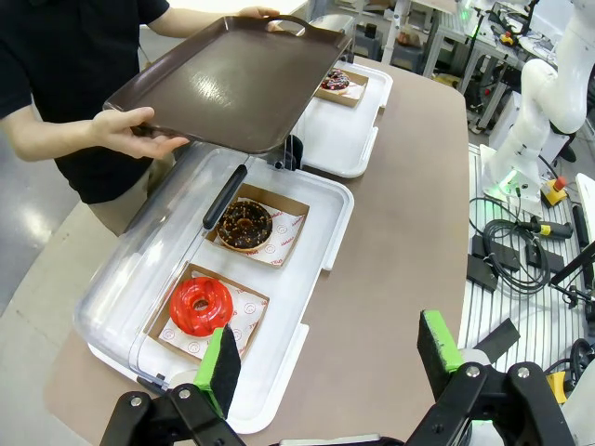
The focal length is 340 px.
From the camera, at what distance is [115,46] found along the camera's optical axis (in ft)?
1.65

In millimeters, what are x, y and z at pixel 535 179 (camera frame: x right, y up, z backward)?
(717, 145, -832)

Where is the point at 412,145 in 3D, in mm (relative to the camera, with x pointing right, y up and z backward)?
(273, 195, -751)

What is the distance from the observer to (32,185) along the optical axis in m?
1.64

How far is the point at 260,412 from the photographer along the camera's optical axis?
1.307ft

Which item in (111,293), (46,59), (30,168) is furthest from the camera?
(30,168)

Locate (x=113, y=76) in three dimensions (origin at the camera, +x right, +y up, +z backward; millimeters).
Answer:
(-351, 290, -536)

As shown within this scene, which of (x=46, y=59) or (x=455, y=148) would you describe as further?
(x=455, y=148)

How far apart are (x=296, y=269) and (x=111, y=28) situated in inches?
21.82

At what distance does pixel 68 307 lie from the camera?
126.5cm

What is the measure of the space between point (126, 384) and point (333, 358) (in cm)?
31.0

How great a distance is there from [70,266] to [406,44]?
2651 millimetres

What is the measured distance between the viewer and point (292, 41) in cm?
61.0

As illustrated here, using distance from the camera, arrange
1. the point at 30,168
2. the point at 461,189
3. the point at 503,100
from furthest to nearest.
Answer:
the point at 503,100 → the point at 30,168 → the point at 461,189

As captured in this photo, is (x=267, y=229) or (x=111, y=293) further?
(x=267, y=229)

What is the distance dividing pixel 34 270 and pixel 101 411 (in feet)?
4.63

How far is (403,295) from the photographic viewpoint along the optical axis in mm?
537

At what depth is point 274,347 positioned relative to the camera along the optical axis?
464mm

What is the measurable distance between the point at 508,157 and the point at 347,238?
619 mm

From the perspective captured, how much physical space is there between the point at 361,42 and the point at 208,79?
213.8 cm

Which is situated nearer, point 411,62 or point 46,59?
point 46,59

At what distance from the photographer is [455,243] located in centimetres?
60.4

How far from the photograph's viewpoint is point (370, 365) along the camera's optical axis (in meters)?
0.47
